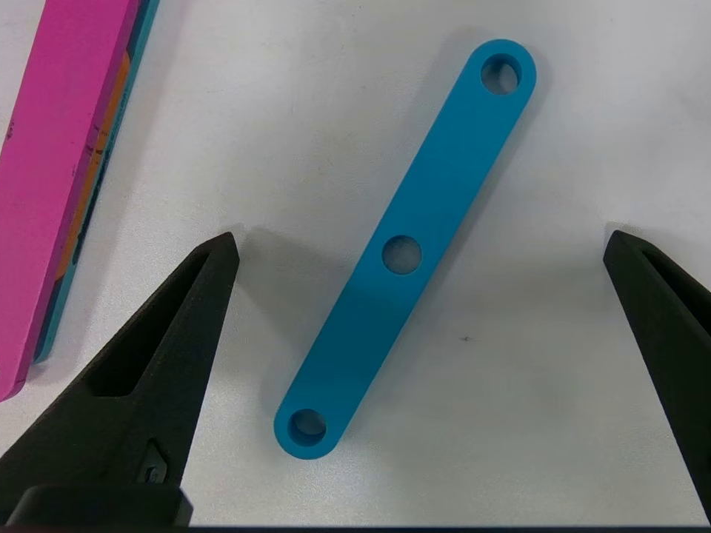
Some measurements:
Query: If the pink strip at (41, 200) is tapped gently on its right side as the camera sees it, so it shifts a bit, are the blue strip at (406, 252) and the pink strip at (41, 200) further apart or closer together afterwards?
Result: Further apart
Query: If tape were laid horizontally from the left edge of the picture, which would it reach only using more tape, the blue strip at (406, 252) or the pink strip at (41, 200)?
Result: The blue strip
